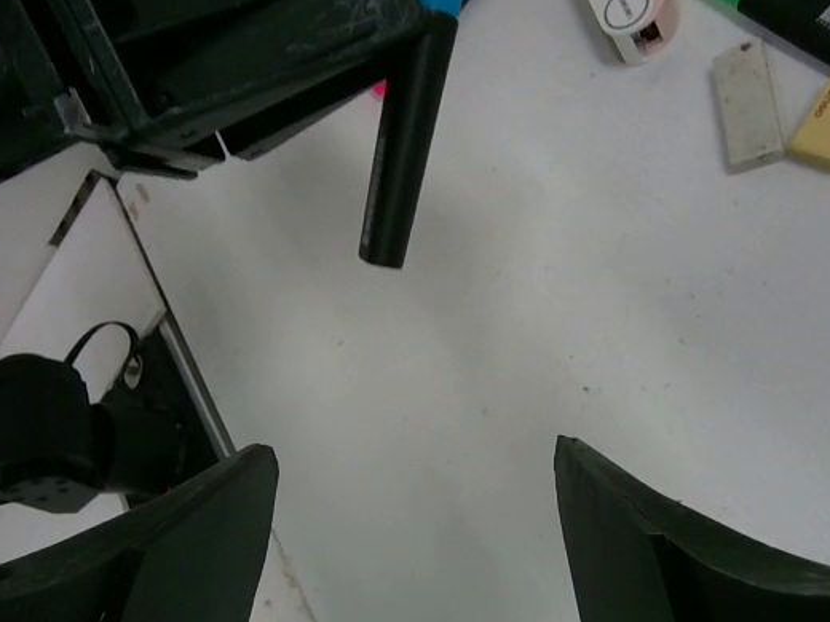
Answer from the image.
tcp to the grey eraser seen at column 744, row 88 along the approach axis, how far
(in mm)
184 millimeters
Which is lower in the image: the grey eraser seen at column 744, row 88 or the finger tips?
the finger tips
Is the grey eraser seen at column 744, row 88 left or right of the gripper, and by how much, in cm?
right 13.8 centimeters
